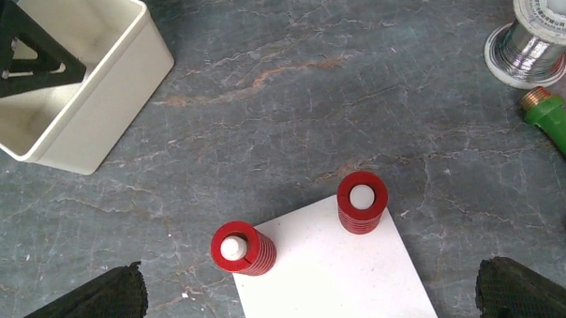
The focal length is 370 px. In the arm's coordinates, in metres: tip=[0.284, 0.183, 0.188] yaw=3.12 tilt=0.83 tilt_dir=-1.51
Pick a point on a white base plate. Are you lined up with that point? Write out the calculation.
White base plate: pixel (328, 309)
Where the gripper would land if it went straight down: (326, 288)
Gap right in the image ≈ 0.001 m
Gap up in the image ≈ -0.013 m
Image right, in the arm's axes = (cos(yaw), sin(yaw)) = (cos(3.12), sin(3.12)) = (-1.000, 0.022)
Image up, in the arm's axes = (-sin(yaw), cos(yaw)) = (-0.022, -1.000)
Move = gap right × image right + gap up × image up = 0.001 × (-1.000, 0.022) + (-0.013) × (-0.022, -1.000) = (-0.001, 0.013) m
New position = tip + move = (0.284, 0.183) + (-0.001, 0.013) = (0.283, 0.196) m
Distance to move = √((-0.001)² + 0.013²) = 0.013 m
Lined up (within 0.02 m)? 0.013 < 0.02, so yes
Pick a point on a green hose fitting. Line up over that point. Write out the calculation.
Green hose fitting: pixel (562, 135)
Where the gripper would land if it went straight down: (326, 288)
Gap right in the image ≈ 0.171 m
Gap up in the image ≈ 0.102 m
Image right, in the arm's axes = (cos(yaw), sin(yaw)) = (cos(3.12), sin(3.12)) = (-1.000, 0.022)
Image up, in the arm's axes = (-sin(yaw), cos(yaw)) = (-0.022, -1.000)
Move = gap right × image right + gap up × image up = 0.171 × (-1.000, 0.022) + 0.102 × (-0.022, -1.000) = (-0.173, -0.098) m
New position = tip + move = (0.284, 0.183) + (-0.173, -0.098) = (0.111, 0.085) m
Distance to move = √((-0.173)² + (-0.098)²) = 0.199 m
Already lined up (within 0.02 m)? 0.199 ≥ 0.02, so no
